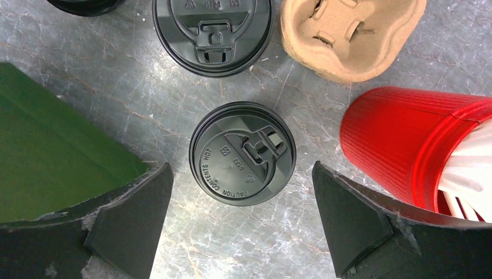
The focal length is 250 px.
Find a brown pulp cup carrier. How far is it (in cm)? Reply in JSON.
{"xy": [346, 36], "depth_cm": 24.4}
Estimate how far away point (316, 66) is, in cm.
21.2
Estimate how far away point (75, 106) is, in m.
0.289
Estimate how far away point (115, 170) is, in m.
0.264
